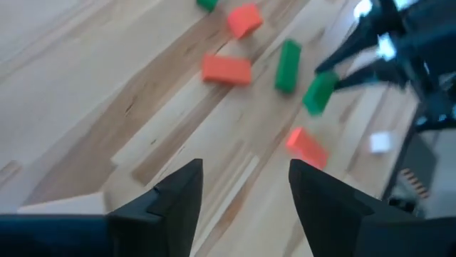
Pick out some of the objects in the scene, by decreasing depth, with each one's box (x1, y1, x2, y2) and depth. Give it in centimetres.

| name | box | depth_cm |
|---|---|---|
| white cube | [370, 131, 392, 153] | 38.6 |
| red block | [286, 128, 328, 170] | 31.4 |
| red block | [228, 4, 263, 39] | 28.8 |
| red block | [202, 54, 252, 85] | 27.5 |

